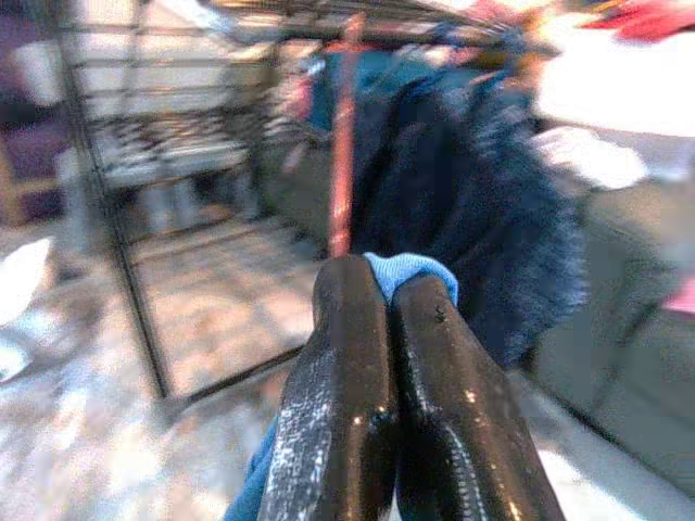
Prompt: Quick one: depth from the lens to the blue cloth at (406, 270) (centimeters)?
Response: ~8.8 centimetres

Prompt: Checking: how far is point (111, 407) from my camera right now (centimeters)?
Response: ~96.5 centimetres

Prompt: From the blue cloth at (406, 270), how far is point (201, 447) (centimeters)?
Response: ~96.3 centimetres

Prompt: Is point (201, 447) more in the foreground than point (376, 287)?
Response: no

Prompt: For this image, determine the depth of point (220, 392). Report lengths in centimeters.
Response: ~102.7 centimetres

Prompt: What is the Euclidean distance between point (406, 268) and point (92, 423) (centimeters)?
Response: ~106.7 centimetres

